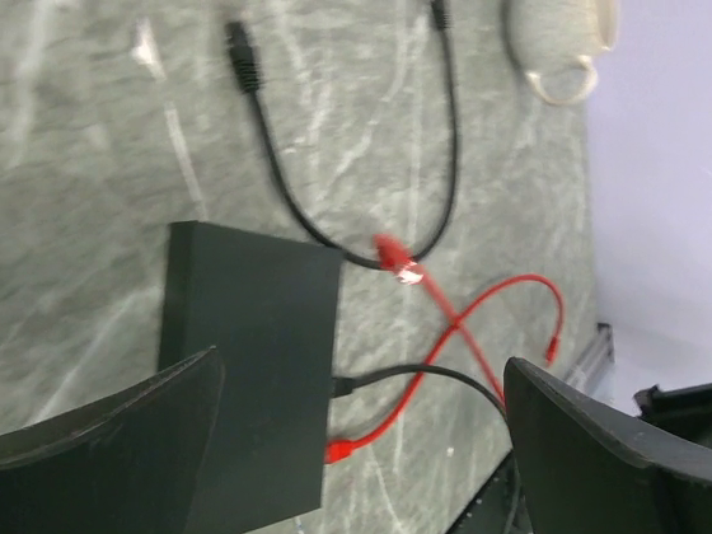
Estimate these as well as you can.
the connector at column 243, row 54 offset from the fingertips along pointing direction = 191 millimeters
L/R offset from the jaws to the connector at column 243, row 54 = 70 millimeters to the left
